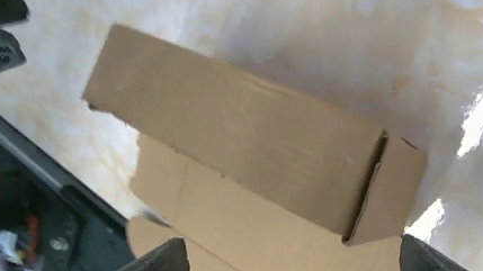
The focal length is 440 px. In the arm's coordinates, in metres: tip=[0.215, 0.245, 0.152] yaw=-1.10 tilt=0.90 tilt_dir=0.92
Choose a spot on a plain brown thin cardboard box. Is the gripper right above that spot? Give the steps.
Plain brown thin cardboard box: at (287, 192)
Going straight down, the gripper lands at: (344, 226)
Error right in the image: about -0.025 m
Error up in the image: about 0.013 m
Image right, in the arm's axes = (cos(yaw), sin(yaw)) = (cos(-1.10), sin(-1.10)) = (0.454, -0.891)
Image up, in the arm's axes = (-sin(yaw), cos(yaw)) = (0.891, 0.454)
Move = error right * image right + error up * image up = -0.025 * (0.454, -0.891) + 0.013 * (0.891, 0.454) = (0.000, 0.028) m
Goal = tip + move = (0.215, 0.245) + (0.000, 0.028) = (0.215, 0.273) m
Distance to move = sqrt(0.000^2 + 0.028^2) = 0.028 m
Lined up (within 0.02 m)? 0.028 >= 0.02, so no
